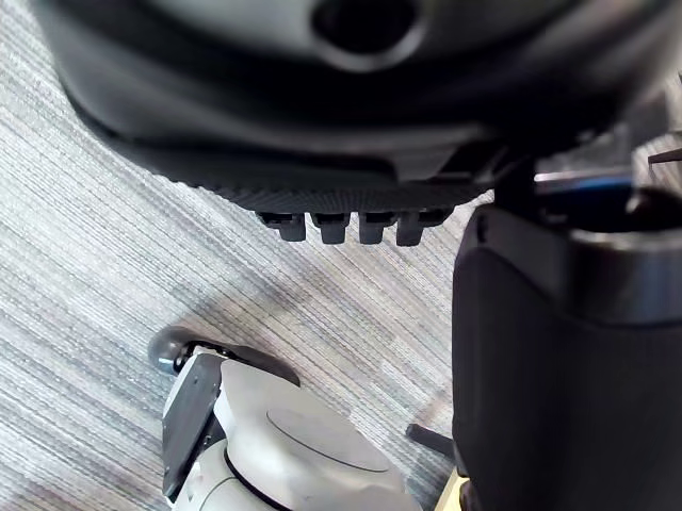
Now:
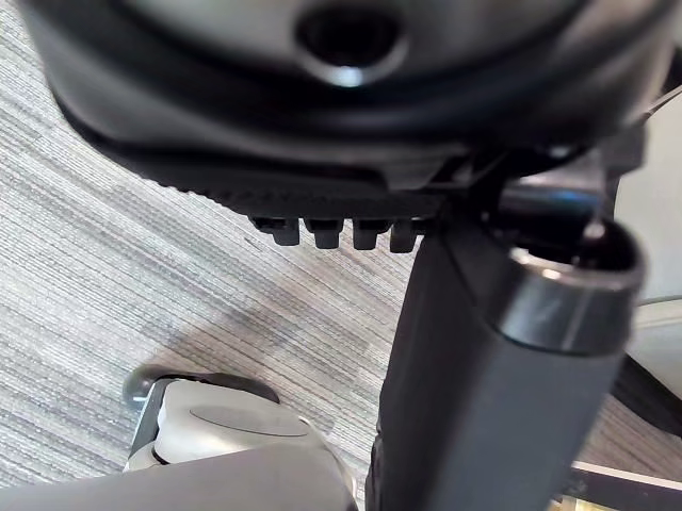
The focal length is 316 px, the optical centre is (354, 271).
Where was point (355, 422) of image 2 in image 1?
[372, 413]
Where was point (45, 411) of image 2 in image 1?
[66, 361]
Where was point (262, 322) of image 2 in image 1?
[292, 299]
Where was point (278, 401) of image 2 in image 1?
[299, 383]
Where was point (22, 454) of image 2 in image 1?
[39, 401]
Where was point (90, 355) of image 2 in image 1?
[117, 310]
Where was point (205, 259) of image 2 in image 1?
[242, 226]
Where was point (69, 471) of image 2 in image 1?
[85, 424]
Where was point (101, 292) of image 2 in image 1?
[135, 247]
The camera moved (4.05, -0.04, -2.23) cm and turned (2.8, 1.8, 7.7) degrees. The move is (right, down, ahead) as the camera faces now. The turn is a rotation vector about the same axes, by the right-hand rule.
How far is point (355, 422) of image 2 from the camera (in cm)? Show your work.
Match in image 1: (372, 413)
Lens distortion: small
With the camera's turn undone = (372, 413) rotated by (-2.8, -1.8, -7.7) degrees = (383, 428)
Shift in x = 383 − 355 = 28 px
Pixels from centre = 383 − 354 = 29 px
Depth = (focal length × move right − pixels from centre × move ahead) ÷ shift = (316 × 4.05 − 29 × (-2.23)) ÷ 28 = (1279.8 − (-64.67)) ÷ 28 = 1344.47 ÷ 28 = 48.0 cm
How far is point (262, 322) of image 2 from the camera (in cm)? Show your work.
Match in image 1: (292, 299)
Lens distortion: small
With the camera's turn undone = (292, 299) rotated by (-2.8, -1.8, -7.7) degrees = (287, 324)
Shift in x = 287 − 262 = 25 px
Pixels from centre = 287 − 354 = -67 px
Depth = (focal length × move right − pixels from centre × move ahead) ÷ shift = (316 × 4.05 − (-67) × (-2.23)) ÷ 25 = (1279.8 − 149.41) ÷ 25 = 1130.39 ÷ 25 = 45.2 cm
